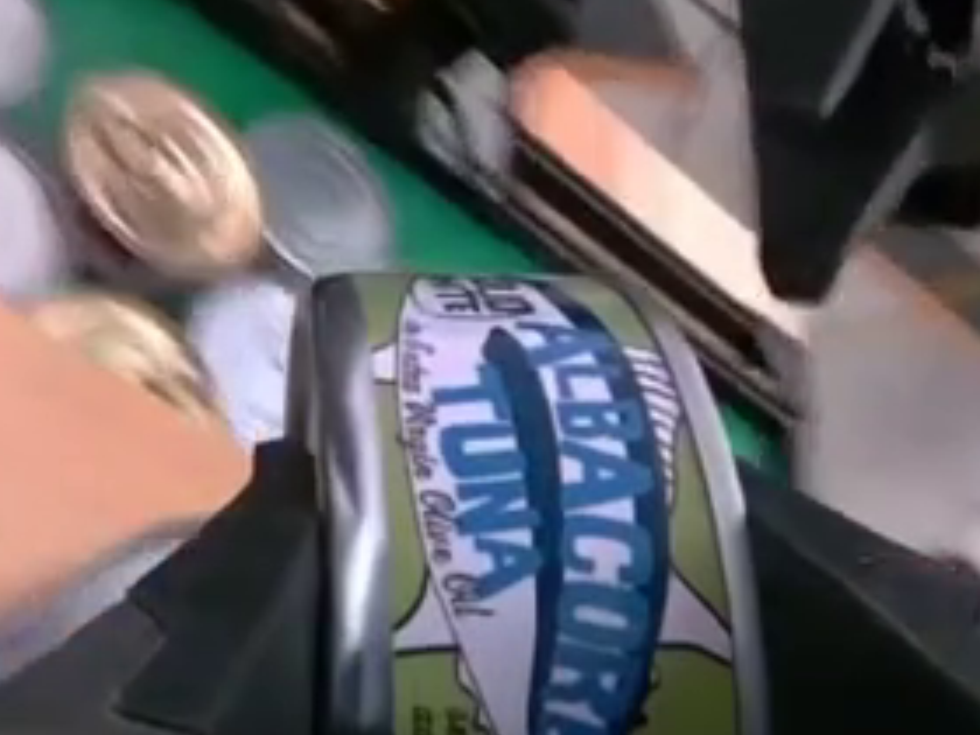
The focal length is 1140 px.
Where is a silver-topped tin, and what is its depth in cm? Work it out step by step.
Location: (547, 705)
Opposite edges: (331, 616), (750, 591)
Span in the image = √((750 − 331)² + (616 − 591)²) = 420 px
Real span ≈ 3.3 cm
Depth = focal length × real span ÷ span in the image = 1140 × 3.3 ÷ 420 = 9.0 cm
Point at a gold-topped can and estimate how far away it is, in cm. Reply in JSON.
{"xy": [166, 190], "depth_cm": 44.4}
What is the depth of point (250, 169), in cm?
48.4
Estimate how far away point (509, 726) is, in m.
0.085
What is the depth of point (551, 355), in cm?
10.4
